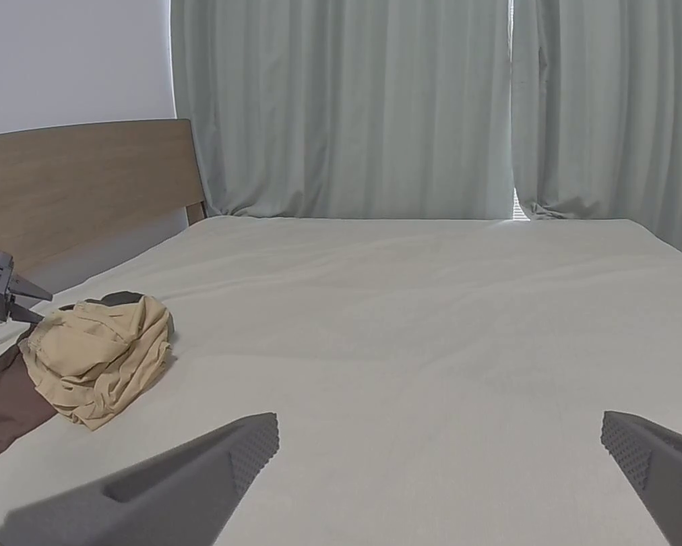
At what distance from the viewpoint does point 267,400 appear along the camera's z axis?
53.3 cm

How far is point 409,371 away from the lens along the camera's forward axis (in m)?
0.546

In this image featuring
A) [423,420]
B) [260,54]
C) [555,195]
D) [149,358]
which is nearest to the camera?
[423,420]

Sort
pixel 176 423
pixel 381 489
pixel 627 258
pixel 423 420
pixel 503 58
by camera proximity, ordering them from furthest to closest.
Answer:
1. pixel 503 58
2. pixel 627 258
3. pixel 176 423
4. pixel 423 420
5. pixel 381 489

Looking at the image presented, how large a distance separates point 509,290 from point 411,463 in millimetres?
506

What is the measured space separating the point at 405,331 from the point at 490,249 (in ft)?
1.699

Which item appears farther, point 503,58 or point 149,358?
point 503,58

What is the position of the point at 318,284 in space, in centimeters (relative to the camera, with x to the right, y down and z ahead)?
(-5.8, 2.8, 90.5)

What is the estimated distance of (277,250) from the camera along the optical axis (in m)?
1.180

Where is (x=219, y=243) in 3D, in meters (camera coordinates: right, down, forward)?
(-0.452, -0.102, 1.308)

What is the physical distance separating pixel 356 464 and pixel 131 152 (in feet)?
4.588

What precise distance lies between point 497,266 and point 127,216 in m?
1.330

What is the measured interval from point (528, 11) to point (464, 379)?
1.325 meters

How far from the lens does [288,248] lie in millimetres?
1199

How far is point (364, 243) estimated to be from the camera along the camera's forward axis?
1.171 m

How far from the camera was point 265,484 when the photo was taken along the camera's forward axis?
39.5 centimetres

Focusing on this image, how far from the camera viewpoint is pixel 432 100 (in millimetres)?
1240

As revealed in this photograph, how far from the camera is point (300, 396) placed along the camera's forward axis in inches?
21.07

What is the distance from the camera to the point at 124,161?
125.8cm

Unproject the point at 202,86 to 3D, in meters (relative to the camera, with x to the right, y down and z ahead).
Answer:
(-0.680, -0.829, 1.500)

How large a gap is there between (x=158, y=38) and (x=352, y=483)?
1865 mm

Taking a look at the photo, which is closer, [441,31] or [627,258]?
[627,258]

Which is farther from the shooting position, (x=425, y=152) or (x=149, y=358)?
(x=425, y=152)
